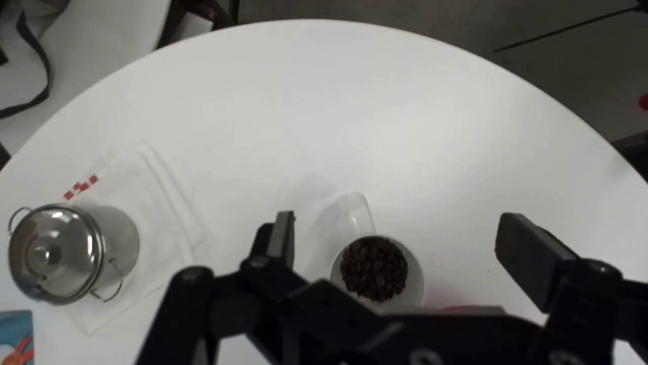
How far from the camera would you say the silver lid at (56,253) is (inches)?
13.2 inches

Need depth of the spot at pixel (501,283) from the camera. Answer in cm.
37.7 centimeters

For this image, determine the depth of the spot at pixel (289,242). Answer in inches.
5.3 inches

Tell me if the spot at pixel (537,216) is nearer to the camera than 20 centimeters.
no

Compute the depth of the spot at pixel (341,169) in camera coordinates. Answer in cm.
40.7 centimeters

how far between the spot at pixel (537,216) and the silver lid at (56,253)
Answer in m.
0.462 meters

